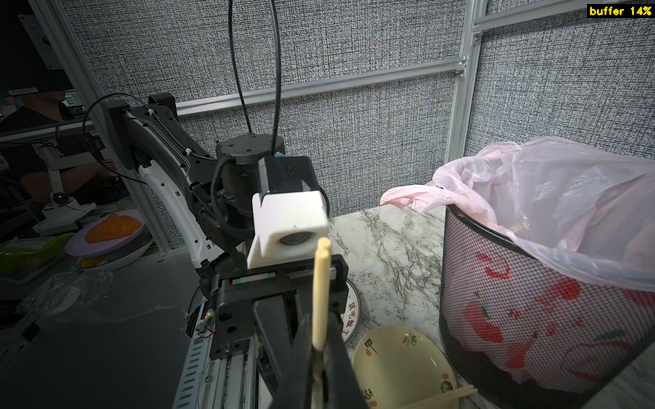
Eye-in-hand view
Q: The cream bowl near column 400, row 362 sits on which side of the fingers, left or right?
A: right
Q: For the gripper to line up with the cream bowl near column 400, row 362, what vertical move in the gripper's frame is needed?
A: 0.315 metres down
